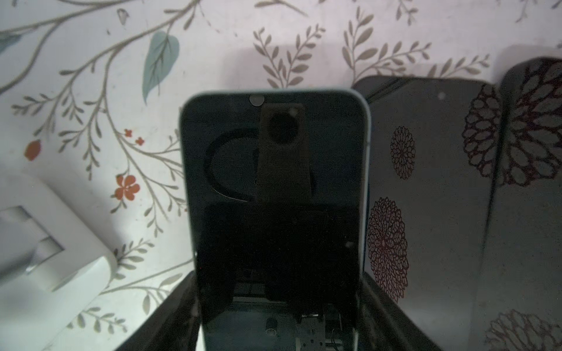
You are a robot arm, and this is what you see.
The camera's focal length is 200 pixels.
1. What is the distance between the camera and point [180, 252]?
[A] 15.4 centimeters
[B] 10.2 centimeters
B
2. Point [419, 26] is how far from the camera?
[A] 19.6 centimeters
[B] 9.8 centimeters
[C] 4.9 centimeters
B
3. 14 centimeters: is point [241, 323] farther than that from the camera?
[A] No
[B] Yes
A
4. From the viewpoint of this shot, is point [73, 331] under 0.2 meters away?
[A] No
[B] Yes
B
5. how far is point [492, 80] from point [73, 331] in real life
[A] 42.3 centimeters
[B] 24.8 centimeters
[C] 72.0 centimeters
B
